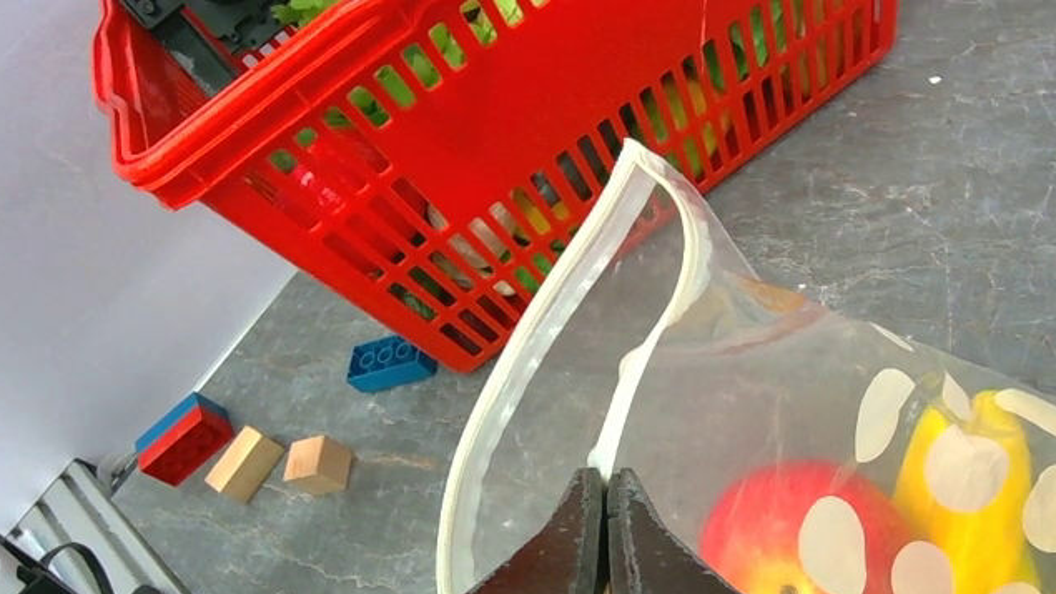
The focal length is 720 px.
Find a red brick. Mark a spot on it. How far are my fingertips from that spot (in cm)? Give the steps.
Where the fingertips would meet: at (605, 482), depth: about 15.0 cm
Red brick: at (187, 443), depth: about 56.1 cm
Forward = object depth - fingertip depth = 56.1 - 15.0 = 41.1 cm
Right of the fingertips: about -33.3 cm
Down from the fingertips: about 1.6 cm
Straight-line distance = sqrt(forward^2 + right^2 + down^2) = sqrt(41.1^2 + (-33.3)^2 + 1.6^2) = 52.9 cm
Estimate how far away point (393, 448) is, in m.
0.499
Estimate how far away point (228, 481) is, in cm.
51.7
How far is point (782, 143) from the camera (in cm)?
49.6
